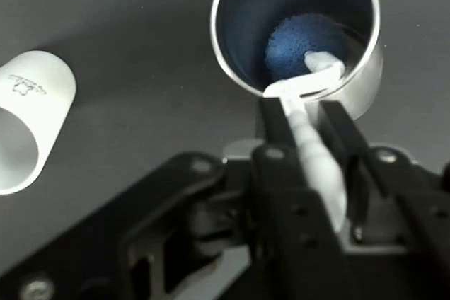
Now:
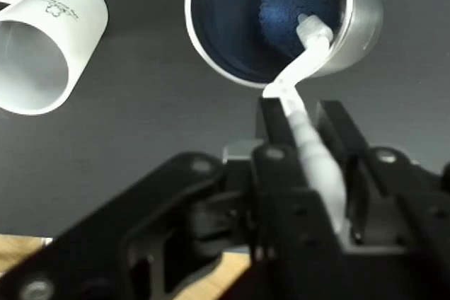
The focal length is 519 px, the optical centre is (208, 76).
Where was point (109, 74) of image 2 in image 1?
[79, 143]
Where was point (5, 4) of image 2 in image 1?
out of view
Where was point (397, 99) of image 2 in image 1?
hidden
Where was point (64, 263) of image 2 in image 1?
on the gripper
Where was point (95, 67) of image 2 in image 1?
[65, 139]
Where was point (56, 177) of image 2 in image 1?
[28, 250]
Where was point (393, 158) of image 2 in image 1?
on the gripper
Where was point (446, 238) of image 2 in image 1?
on the gripper
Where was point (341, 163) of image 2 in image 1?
on the gripper
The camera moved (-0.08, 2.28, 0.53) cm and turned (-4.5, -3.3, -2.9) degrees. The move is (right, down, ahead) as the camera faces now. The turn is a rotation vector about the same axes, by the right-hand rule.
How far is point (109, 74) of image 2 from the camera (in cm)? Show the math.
In image 1: (79, 143)
Lens distortion: small
Corrected for the turn = (79, 143) rotated by (4.5, 3.3, 2.9) degrees = (109, 96)
Parallax in y = 96 − 74 = 22 px
Pixels from centre = 96 − 76 = 20 px
Depth = (focal length × move down − pixels from centre × move ahead) ÷ parallax = (519 × 2.28 − 20 × 0.53) ÷ 22 = (1183.32 − 10.6) ÷ 22 = 1172.72 ÷ 22 = 53.3 cm
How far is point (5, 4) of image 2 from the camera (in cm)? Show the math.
In image 1: out of view, so can't triangulate
Estimated depth ≈ 45.6 cm
